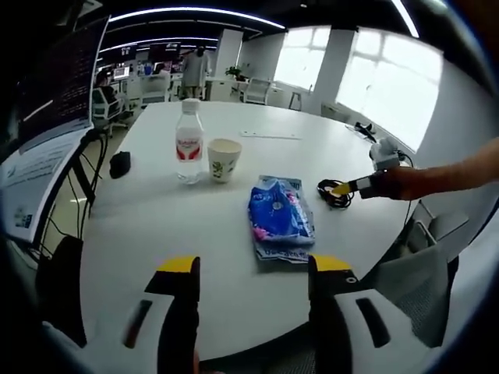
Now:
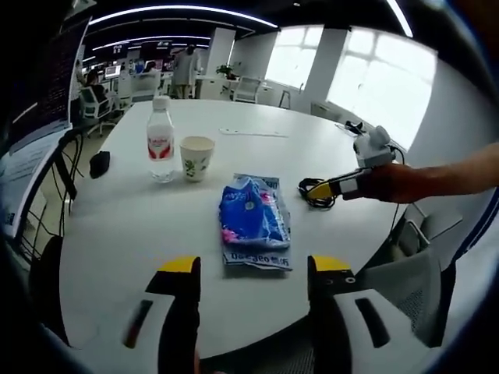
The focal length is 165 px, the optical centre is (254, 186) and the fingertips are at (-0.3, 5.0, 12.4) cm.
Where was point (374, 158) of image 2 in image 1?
[384, 162]
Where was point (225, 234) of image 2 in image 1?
[257, 232]
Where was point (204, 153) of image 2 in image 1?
[232, 156]
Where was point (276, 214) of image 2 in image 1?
[301, 213]
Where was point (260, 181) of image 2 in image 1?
[285, 182]
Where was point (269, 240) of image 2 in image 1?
[299, 236]
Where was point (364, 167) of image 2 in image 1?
[376, 170]
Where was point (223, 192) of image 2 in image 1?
[251, 192]
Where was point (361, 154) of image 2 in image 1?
[375, 160]
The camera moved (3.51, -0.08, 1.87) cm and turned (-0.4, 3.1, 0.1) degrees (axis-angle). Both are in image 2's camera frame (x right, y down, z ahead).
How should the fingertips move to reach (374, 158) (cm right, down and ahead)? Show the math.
In image 1: (384, 162)
Lens distortion: too large to triangulate
Depth by eye ≈ 23.2 cm
Right of the camera ≈ 21.2 cm
Down from the camera ≈ -4.9 cm
Offset = (right, down, depth) − fingertips = (21.2, -4.9, 23.2) − (-0.3, 5.0, 12.4) = (21.5, -9.9, 10.8) cm
Between the fingers? no
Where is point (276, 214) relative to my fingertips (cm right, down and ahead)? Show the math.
In image 1: (301, 213)
Lens distortion: too large to triangulate
Depth by eye ≈ 30.7 cm
Right of the camera ≈ 4.1 cm
Down from the camera ≈ 5.4 cm
Offset = (right, down, depth) − fingertips = (4.1, 5.4, 30.7) − (-0.3, 5.0, 12.4) = (4.4, 0.4, 18.3) cm
Between the fingers? no
